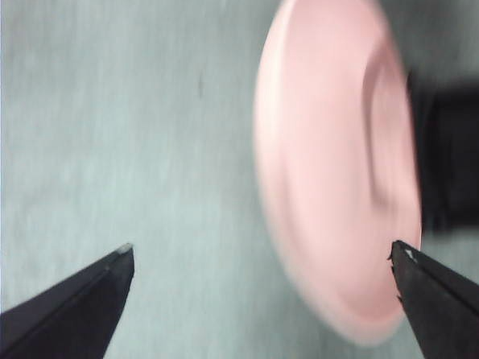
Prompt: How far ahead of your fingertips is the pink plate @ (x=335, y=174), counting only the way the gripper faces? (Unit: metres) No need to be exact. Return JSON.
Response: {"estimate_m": 0.11}

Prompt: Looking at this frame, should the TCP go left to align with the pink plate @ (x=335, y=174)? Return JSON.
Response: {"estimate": false}

